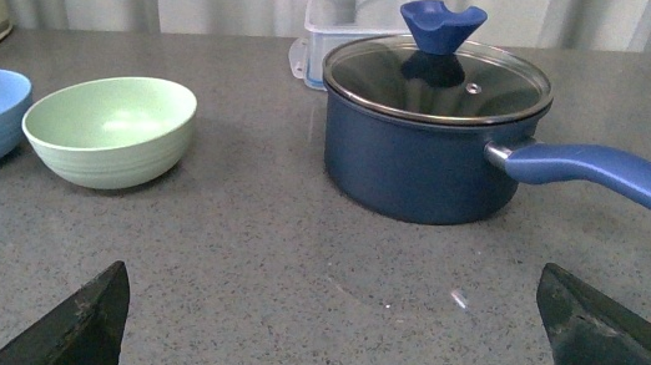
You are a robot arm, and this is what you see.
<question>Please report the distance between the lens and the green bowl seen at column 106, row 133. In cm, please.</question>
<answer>45.5</answer>
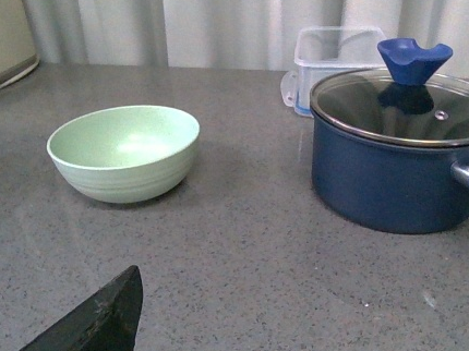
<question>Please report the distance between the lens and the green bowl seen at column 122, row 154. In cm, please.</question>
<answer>45.4</answer>
